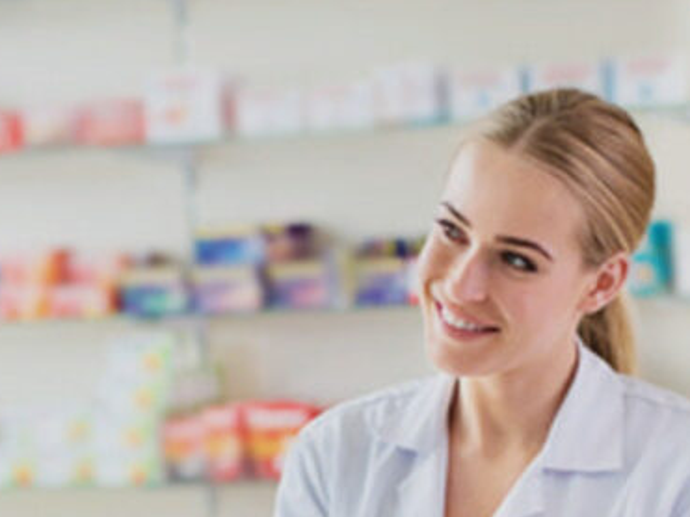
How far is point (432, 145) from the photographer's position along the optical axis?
0.86 meters

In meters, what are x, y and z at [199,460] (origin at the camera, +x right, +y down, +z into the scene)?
(-0.09, 0.12, 0.90)

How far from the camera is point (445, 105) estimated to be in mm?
867

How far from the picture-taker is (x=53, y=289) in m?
0.90

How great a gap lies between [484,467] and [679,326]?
14 cm

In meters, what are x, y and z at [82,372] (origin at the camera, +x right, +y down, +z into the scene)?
(-0.16, 0.07, 0.90)

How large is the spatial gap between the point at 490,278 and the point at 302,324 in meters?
0.11

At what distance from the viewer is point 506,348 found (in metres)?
0.87

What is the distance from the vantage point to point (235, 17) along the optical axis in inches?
34.8

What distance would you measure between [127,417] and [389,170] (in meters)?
0.22

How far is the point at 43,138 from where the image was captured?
912 mm

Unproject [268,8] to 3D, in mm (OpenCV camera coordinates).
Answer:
(-44, -144, 884)

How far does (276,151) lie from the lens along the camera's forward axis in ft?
2.89

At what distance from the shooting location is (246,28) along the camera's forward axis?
88 centimetres

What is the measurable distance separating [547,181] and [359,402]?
167mm

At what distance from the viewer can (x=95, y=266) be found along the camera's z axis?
2.93ft

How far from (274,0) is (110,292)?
7.6 inches

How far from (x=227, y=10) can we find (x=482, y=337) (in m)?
0.24
